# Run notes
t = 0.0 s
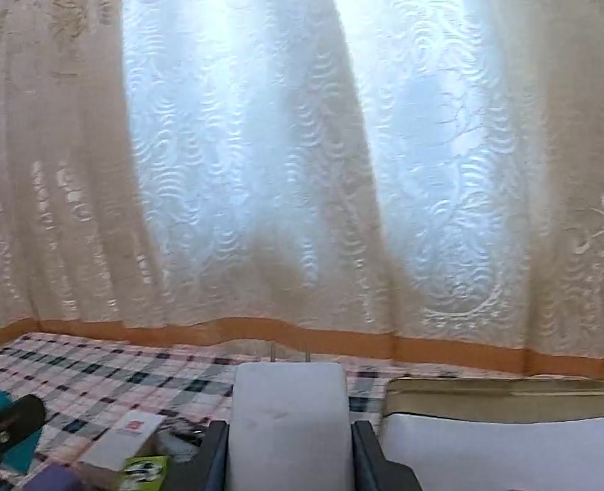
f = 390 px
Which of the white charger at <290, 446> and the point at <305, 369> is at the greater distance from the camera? point at <305, 369>
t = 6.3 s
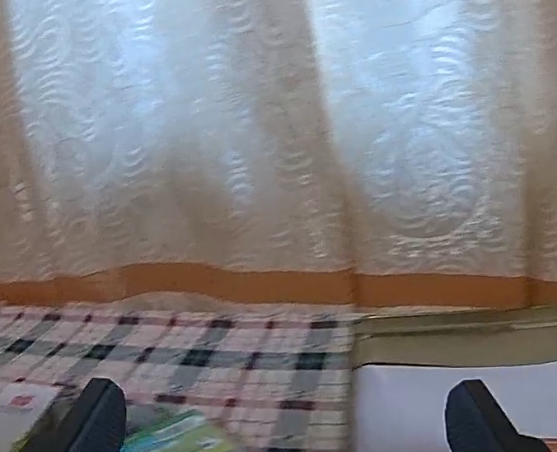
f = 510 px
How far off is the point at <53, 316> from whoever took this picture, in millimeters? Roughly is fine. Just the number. 441
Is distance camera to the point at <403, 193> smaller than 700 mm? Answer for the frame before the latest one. yes
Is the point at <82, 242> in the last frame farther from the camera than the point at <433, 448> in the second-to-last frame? yes
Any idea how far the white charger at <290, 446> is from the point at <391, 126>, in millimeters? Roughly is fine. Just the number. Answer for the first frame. 318
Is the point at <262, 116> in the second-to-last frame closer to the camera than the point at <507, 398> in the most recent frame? no
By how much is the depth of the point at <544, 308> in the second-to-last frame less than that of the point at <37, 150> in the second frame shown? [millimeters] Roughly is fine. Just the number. 76
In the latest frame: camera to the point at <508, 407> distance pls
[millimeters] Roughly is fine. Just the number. 256
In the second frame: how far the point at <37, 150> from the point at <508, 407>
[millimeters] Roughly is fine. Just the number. 418
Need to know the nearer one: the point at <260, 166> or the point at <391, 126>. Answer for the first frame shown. point at <391, 126>
